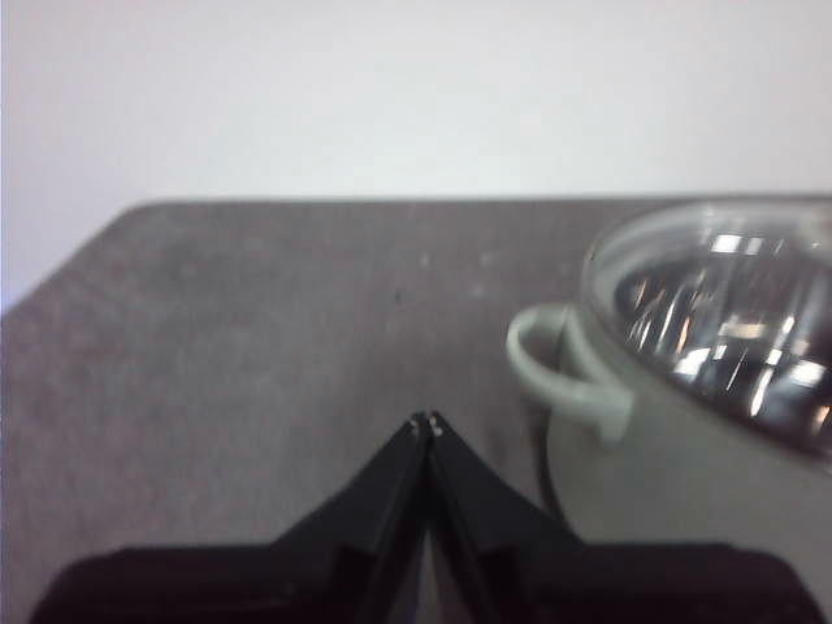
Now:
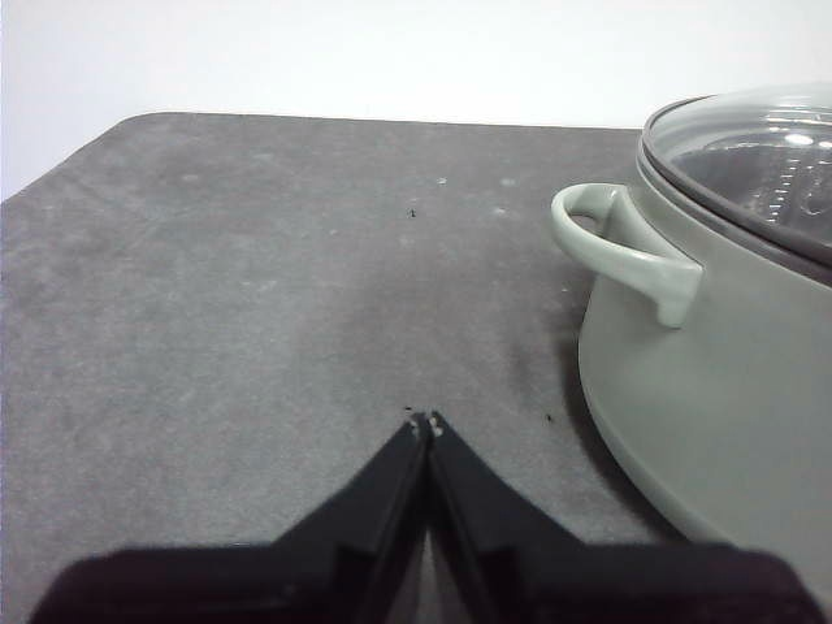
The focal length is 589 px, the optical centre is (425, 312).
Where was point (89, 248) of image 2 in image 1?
[95, 350]
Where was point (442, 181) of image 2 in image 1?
[425, 262]
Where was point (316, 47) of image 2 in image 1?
[304, 137]
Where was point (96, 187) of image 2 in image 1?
[101, 284]
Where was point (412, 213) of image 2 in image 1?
[397, 297]
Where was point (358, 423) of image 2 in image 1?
hidden
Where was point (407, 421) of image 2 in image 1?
on the gripper
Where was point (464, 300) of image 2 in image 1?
[446, 387]
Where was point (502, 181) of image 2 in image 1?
[481, 259]
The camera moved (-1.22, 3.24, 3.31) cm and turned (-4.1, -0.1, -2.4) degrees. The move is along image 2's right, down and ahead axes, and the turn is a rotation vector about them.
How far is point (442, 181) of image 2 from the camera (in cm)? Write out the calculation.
In image 1: (425, 262)
Lens distortion: small
With the camera's turn undone = (425, 262) rotated by (4.1, 0.1, 2.4) degrees = (429, 219)
Disparity in y = 219 − 181 = 38 px
Pixels from centre = 219 − 312 = -93 px
Depth = (focal length × move down − pixels from centre × move ahead) ÷ disparity = (589 × 3.24 − (-93) × 3.31) ÷ 38 = (1908.36 − (-307.83)) ÷ 38 = 2216.19 ÷ 38 = 58.3 cm
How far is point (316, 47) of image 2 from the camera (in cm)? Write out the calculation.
In image 1: (304, 137)
Lens distortion: small
With the camera's turn undone = (304, 137) rotated by (4.1, 0.1, 2.4) degrees = (311, 85)
Disparity in y = 85 − 47 = 38 px
Pixels from centre = 85 − 312 = -227 px
Depth = (focal length × move down − pixels from centre × move ahead) ÷ disparity = (589 × 3.24 − (-227) × 3.31) ÷ 38 = (1908.36 − (-751.37)) ÷ 38 = 2659.73 ÷ 38 = 70.0 cm
